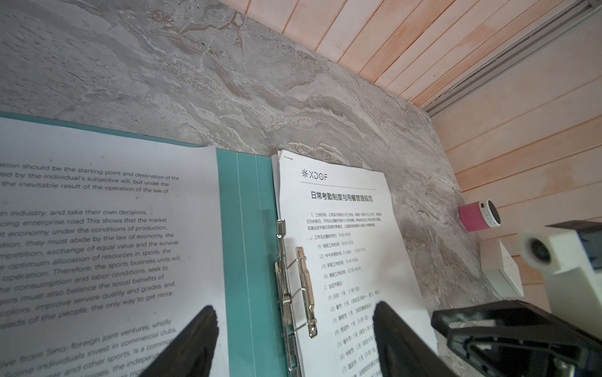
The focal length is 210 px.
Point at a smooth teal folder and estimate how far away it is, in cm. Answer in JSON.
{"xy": [247, 197], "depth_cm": 20.8}
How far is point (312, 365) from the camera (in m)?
0.184
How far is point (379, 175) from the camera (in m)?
0.356
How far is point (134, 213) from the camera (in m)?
0.153
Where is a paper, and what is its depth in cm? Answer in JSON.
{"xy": [111, 259], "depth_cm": 13.7}
